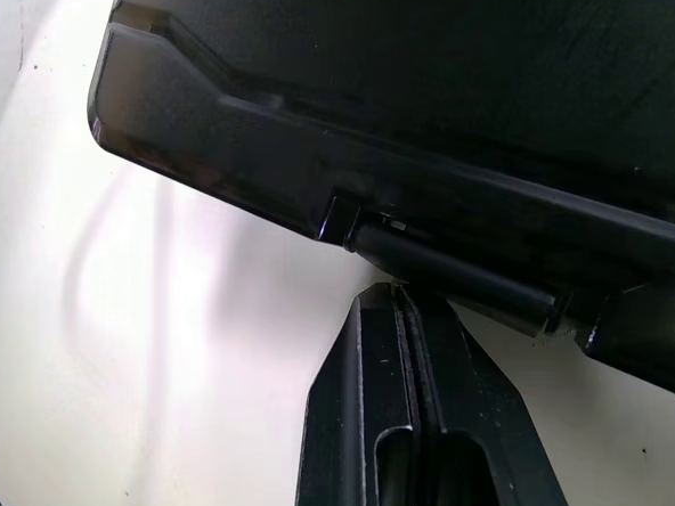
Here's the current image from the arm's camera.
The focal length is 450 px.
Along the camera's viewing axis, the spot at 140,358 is 13.6 cm out.
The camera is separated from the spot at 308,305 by 11.4 cm.
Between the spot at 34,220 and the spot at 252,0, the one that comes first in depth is the spot at 252,0.
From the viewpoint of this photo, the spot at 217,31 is 7.5 cm away.
